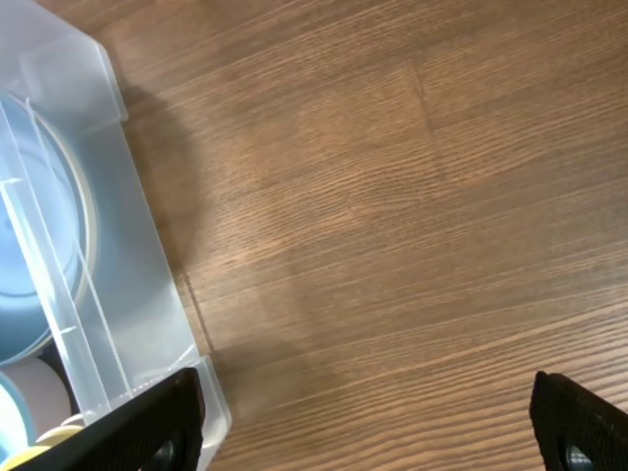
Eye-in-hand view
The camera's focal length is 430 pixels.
Prompt: Move the jaws to point at the container at pixel x=37, y=66: how far each way?
[A] right 21 centimetres, down 6 centimetres
[B] left 21 centimetres, up 6 centimetres
[C] left 21 centimetres, down 6 centimetres
[D] right 21 centimetres, up 6 centimetres
Response: [B]

Prompt: Lateral offset, tool tip to the light blue bowl at pixel x=5, y=325?
[A] right 29 centimetres
[B] left 29 centimetres
Response: [B]

Prompt: What is the projected distance from the fingertips to the container at pixel x=37, y=66 along the approach direction?
[A] 21 centimetres
[B] 37 centimetres
Response: [A]

Prompt: How much more must the gripper move forward for its fingers to be level with the light blue bowl at pixel x=5, y=325?
[A] 9 centimetres
[B] 13 centimetres
[C] 19 centimetres
Response: [C]

